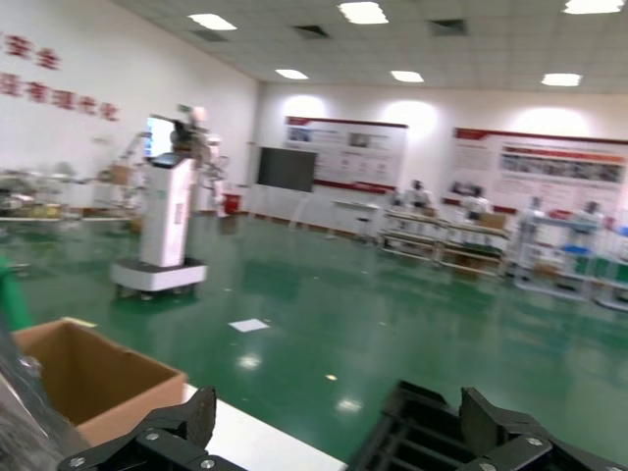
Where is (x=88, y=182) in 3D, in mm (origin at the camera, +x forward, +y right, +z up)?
(5374, -3202, 789)

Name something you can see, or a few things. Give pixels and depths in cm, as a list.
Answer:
- box (89, 377): 53.8 cm

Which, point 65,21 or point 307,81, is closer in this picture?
point 65,21

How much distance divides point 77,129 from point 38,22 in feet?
4.534

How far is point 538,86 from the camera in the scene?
5.970 metres

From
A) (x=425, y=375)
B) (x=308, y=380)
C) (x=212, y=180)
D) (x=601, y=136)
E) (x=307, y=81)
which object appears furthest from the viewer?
(x=307, y=81)

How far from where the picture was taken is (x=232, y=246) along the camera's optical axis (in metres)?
5.353

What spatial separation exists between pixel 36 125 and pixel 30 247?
2.192 metres

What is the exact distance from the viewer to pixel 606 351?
11.530 feet

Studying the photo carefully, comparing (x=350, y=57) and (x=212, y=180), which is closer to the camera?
(x=212, y=180)

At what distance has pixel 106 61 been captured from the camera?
5749 mm

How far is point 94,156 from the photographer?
5.800 metres

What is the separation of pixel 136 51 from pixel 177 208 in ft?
14.468

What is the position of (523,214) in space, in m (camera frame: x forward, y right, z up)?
(5.840, 3.169, 0.361)

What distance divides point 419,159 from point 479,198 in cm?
121.3

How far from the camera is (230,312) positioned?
3057 mm

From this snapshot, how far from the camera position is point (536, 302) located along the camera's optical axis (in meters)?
4.852

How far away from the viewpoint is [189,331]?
8.633ft
